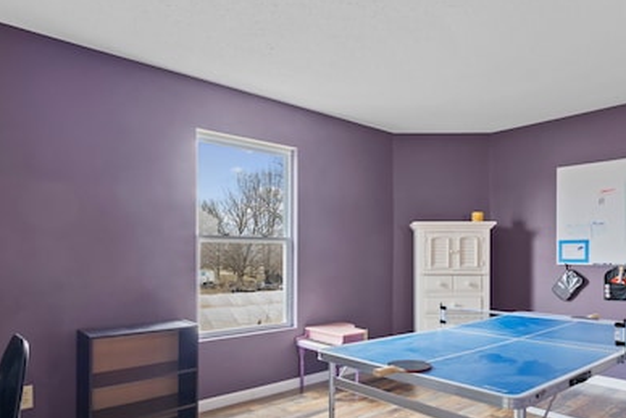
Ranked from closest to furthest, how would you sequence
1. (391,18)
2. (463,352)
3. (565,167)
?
(463,352) < (391,18) < (565,167)

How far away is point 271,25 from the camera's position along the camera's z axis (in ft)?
9.72

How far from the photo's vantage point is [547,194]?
4.66m

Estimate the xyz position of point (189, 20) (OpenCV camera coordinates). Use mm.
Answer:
(-698, -1081, 2964)

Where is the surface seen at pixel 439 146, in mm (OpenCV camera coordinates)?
(1448, -697, 5306)

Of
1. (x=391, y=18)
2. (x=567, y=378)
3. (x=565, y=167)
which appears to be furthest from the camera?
(x=565, y=167)

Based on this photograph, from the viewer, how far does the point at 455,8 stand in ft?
8.80

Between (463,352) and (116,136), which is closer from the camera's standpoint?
(463,352)

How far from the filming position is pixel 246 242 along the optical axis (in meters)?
4.13

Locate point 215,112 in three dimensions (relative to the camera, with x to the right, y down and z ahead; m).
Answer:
(-0.76, -0.76, 3.98)

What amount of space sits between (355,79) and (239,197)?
1383 mm

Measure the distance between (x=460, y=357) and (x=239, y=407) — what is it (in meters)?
2.32

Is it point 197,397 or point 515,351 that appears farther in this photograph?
point 197,397

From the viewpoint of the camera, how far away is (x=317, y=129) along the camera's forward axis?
4.66m

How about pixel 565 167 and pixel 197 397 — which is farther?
pixel 565 167

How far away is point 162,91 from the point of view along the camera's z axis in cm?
372

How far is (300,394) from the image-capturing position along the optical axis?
13.3 ft

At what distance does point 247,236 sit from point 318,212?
78 centimetres

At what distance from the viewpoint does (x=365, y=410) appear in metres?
3.54

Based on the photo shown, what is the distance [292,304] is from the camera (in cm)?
434

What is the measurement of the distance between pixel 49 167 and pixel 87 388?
140 centimetres

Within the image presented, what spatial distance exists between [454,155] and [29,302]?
4.18 meters

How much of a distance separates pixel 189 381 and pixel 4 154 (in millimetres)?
1823
